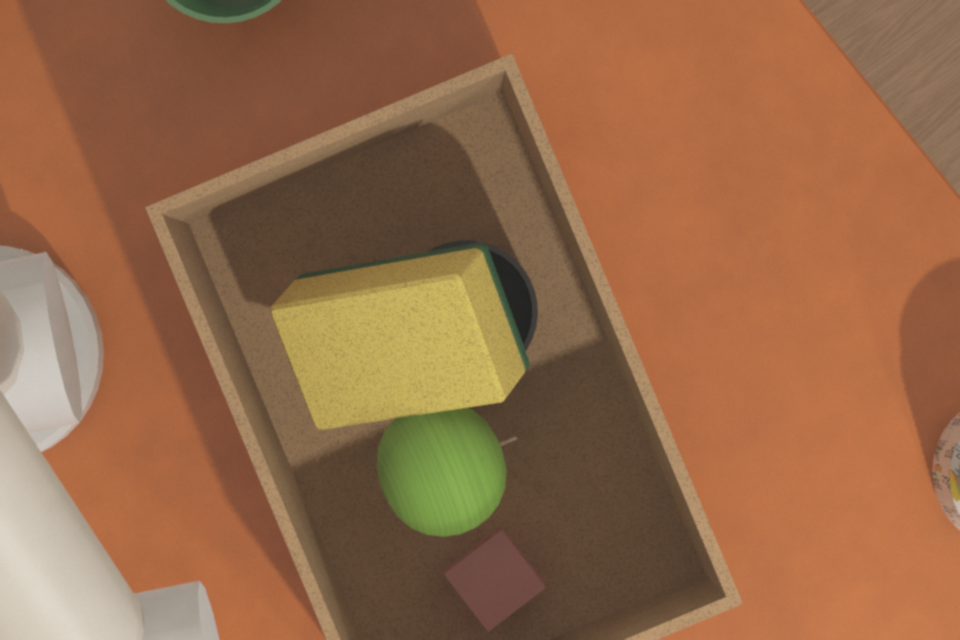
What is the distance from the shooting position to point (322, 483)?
1987 mm

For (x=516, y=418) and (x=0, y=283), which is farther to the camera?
(x=516, y=418)

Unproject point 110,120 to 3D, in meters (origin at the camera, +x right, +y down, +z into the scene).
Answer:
(-0.203, -0.110, 1.990)

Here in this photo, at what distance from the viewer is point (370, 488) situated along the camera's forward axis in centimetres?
198.7

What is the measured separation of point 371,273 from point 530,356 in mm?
151

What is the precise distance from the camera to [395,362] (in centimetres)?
186.2

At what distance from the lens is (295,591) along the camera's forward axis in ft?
6.53

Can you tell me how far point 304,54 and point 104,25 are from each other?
0.11 meters

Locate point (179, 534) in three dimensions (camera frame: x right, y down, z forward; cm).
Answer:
(-16.5, 11.8, 199.0)

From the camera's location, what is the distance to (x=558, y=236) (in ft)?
6.52

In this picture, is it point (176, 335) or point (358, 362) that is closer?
point (358, 362)

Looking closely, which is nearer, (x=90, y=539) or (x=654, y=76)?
(x=90, y=539)

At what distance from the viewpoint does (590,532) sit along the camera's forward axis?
198.7 cm

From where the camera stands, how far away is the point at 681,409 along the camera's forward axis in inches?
78.34

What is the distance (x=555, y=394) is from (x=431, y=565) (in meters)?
0.12

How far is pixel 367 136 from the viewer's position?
1.89 m

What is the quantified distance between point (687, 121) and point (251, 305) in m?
0.26
